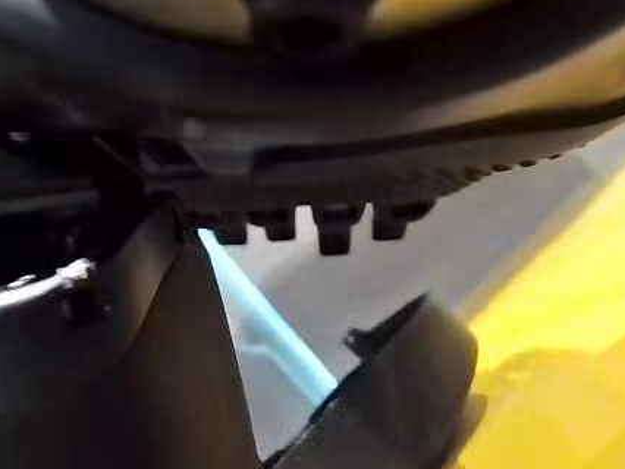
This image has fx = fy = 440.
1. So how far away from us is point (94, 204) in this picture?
about 0.060 m
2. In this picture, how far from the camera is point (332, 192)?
about 0.075 m
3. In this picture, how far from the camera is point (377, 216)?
about 0.085 m
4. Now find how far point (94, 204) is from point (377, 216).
about 0.049 m
